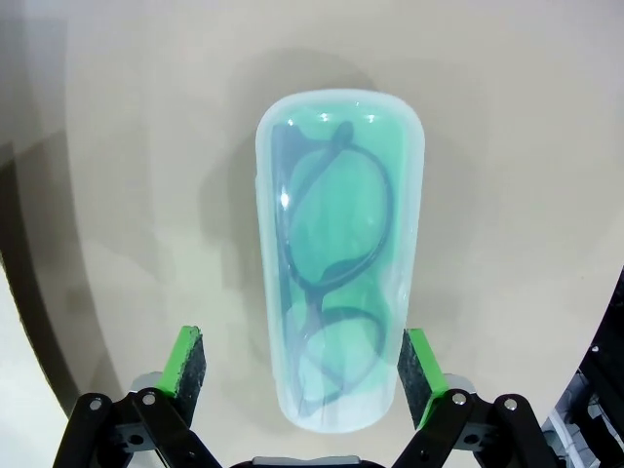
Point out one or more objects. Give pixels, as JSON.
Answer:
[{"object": "glasses", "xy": [335, 263]}]

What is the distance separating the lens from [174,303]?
0.178 metres

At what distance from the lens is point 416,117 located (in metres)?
0.136

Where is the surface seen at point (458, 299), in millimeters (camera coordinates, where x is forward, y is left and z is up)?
(176, -78, -31)

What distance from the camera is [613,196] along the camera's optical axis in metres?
0.150

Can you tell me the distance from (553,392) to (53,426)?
35.5 centimetres

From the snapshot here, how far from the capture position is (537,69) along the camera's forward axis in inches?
4.97

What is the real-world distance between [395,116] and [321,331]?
3.76 inches

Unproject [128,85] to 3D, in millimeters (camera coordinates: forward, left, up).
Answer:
(132, 82, 69)

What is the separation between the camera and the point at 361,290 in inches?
5.80

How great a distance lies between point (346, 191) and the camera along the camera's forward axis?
132 mm

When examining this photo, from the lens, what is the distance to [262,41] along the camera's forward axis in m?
0.127

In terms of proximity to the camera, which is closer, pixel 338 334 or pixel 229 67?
pixel 229 67

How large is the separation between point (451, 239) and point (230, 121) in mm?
115

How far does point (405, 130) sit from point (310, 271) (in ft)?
0.219

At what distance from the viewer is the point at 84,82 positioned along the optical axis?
0.130m

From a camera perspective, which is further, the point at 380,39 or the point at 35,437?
the point at 35,437
